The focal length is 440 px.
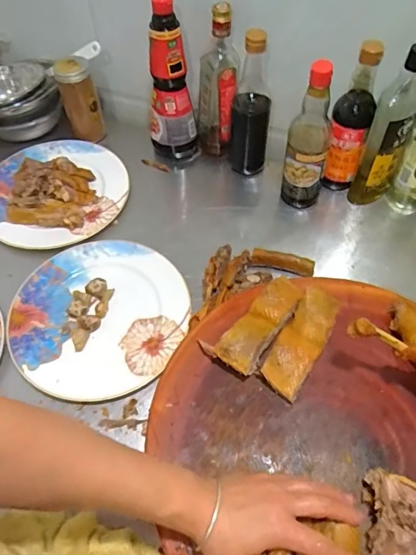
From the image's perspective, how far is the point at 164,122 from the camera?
0.768 meters

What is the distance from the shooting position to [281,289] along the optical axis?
550mm

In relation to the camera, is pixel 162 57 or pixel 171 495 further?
pixel 162 57

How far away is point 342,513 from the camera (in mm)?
396

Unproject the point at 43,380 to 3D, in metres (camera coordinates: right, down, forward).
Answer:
(-0.216, 0.136, 0.574)

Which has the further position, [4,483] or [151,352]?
[151,352]

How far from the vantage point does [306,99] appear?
24.08 inches

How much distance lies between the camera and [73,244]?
70.6cm

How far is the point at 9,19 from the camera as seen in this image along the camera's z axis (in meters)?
1.004

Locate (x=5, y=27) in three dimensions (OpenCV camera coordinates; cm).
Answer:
(-47.5, -58.6, 102.4)

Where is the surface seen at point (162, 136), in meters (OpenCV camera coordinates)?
(-0.083, -0.257, 0.795)

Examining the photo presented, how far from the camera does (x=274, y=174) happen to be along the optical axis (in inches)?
32.40

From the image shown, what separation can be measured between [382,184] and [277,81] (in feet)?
0.807

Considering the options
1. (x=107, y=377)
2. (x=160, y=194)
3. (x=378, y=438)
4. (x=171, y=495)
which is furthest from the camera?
(x=160, y=194)

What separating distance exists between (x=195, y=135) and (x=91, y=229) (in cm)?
26.2

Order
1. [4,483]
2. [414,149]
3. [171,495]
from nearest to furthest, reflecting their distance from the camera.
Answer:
[4,483] → [171,495] → [414,149]

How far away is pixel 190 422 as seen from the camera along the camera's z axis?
1.578 ft

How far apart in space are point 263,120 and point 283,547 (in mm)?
583

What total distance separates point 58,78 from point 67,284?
1.187 ft

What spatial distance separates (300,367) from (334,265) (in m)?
0.241

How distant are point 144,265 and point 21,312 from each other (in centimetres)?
19.0

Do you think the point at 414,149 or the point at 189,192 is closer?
the point at 414,149

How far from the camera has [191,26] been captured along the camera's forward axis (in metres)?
0.699
